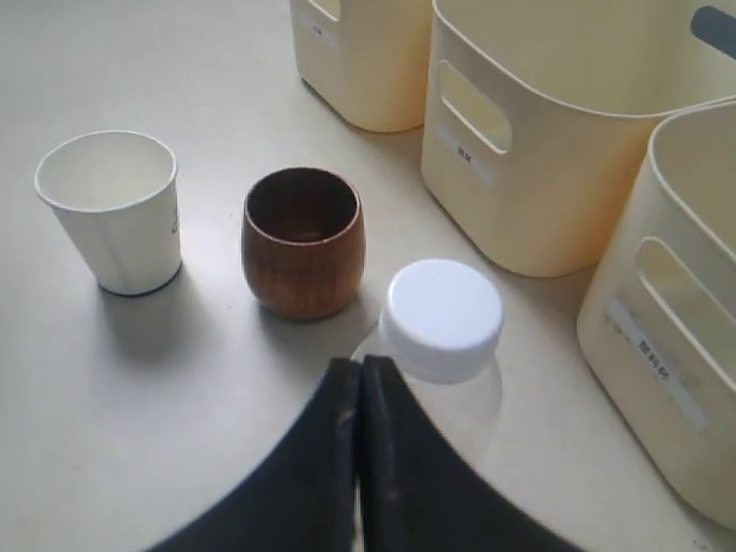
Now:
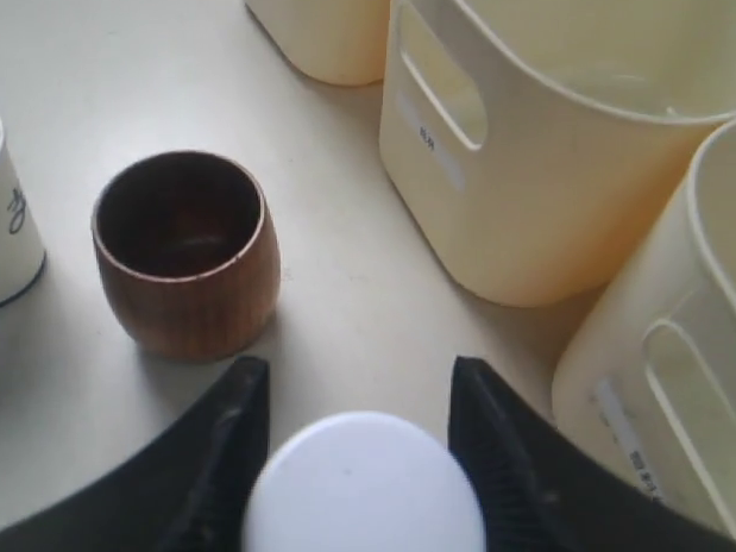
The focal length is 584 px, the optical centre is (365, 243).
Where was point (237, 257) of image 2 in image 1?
[346, 229]
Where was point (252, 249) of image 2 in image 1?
[356, 224]
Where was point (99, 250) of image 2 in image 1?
[254, 228]
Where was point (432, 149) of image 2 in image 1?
[468, 161]
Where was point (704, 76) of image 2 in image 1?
[665, 109]
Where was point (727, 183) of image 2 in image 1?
[681, 159]
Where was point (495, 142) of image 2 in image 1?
[518, 146]
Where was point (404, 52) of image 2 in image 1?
[443, 96]
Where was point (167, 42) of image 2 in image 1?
[245, 108]
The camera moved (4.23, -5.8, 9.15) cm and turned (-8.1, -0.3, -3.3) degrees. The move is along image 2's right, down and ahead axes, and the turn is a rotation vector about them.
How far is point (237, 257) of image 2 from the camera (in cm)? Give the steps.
Match in image 1: (346, 229)
Lens distortion: small
With the camera's turn undone = (346, 229) rotated by (8.1, 0.3, 3.3) degrees = (352, 145)
Parallax in x = 352 - 237 = 115 px
Pixels from centre = 352 - 365 = -13 px
Depth = (focal length · move right - pixels from centre · move ahead) / parallax = (584 · 4.23 - (-13) · 9.15) / 115 = (2470.32 - (-118.95)) / 115 = 2589.27 / 115 = 22.5 cm
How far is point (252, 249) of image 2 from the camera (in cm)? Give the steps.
Match in image 1: (356, 224)
Lens distortion: small
With the camera's turn undone = (356, 224) rotated by (8.1, 0.3, 3.3) degrees = (362, 140)
Parallax in x = 362 - 252 = 110 px
Pixels from centre = 362 - 365 = -3 px
Depth = (focal length · move right - pixels from centre · move ahead) / parallax = (584 · 4.23 - (-3) · 9.15) / 110 = (2470.32 - (-27.45)) / 110 = 2497.77 / 110 = 22.7 cm
